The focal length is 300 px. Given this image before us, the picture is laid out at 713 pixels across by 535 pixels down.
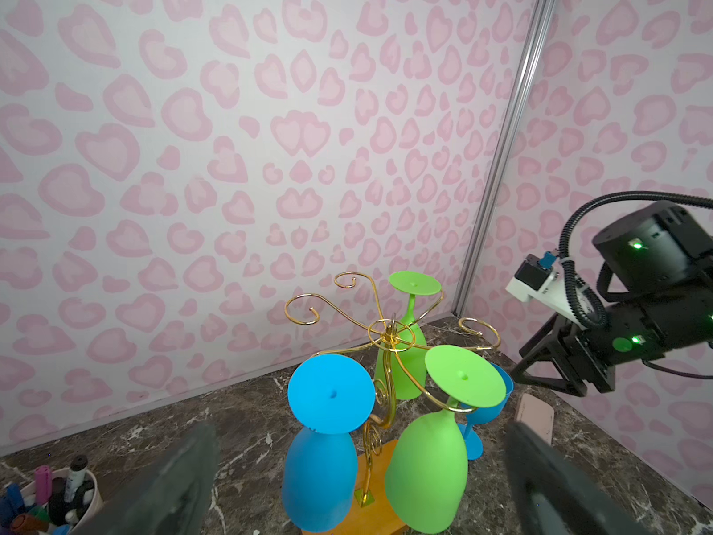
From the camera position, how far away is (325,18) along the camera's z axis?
53.1 centimetres

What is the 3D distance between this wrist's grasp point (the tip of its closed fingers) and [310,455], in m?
0.233

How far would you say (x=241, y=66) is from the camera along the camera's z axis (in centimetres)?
49.5

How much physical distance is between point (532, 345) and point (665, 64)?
642 millimetres

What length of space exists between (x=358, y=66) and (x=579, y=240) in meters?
0.658

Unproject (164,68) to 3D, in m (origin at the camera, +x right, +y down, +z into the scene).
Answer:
(-0.286, -0.276, 0.446)

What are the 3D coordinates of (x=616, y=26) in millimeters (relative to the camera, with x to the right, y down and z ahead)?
(561, -485, 643)

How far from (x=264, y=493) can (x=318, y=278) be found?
40.5 cm

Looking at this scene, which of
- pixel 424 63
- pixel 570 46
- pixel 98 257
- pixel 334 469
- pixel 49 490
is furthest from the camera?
pixel 570 46

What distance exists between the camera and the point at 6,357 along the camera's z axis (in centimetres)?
47.6

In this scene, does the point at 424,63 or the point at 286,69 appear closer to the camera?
the point at 286,69

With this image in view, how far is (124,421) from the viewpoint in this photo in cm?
57.0

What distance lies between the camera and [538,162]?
80.6 cm

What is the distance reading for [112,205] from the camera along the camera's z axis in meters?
0.473

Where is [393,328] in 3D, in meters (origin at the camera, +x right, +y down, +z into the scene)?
(0.043, 0.068, 0.355)

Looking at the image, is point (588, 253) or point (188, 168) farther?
point (588, 253)

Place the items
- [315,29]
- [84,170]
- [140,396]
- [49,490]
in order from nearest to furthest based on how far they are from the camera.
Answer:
[49,490] < [84,170] < [315,29] < [140,396]

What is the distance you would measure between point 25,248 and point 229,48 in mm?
413

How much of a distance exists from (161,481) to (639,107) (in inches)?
36.54

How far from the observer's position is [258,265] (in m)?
0.639

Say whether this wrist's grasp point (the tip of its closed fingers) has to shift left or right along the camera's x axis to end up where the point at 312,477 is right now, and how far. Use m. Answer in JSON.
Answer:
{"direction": "left", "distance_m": 0.042}

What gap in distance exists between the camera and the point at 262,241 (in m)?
0.624

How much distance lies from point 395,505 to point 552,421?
0.505 meters

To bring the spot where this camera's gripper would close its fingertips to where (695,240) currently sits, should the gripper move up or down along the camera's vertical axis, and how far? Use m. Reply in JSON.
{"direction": "up", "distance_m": 0.073}

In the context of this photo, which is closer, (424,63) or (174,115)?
(174,115)

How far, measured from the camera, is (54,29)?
37.7 centimetres

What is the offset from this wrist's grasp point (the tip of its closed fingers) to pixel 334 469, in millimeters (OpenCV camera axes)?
(-20, 132, 196)
